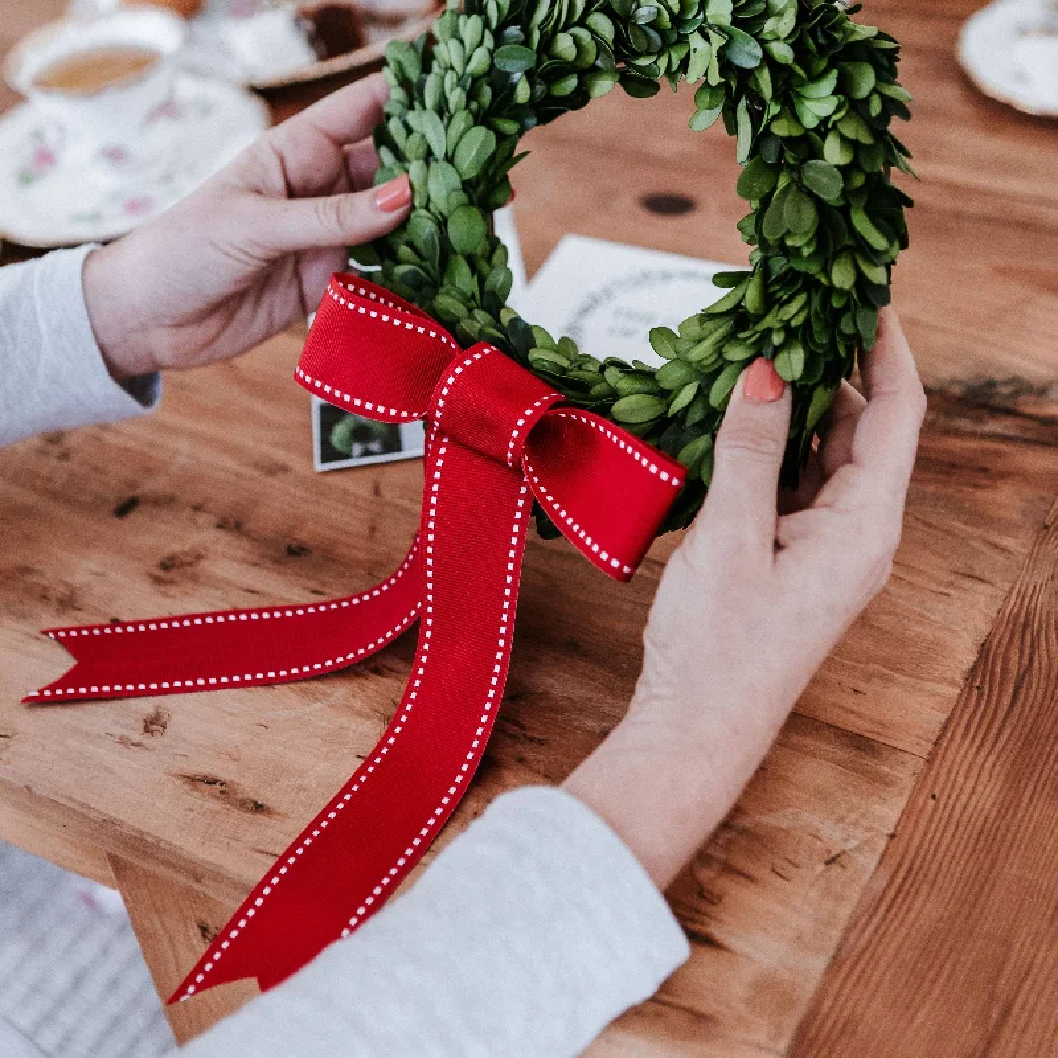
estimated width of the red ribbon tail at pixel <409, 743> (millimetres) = 31
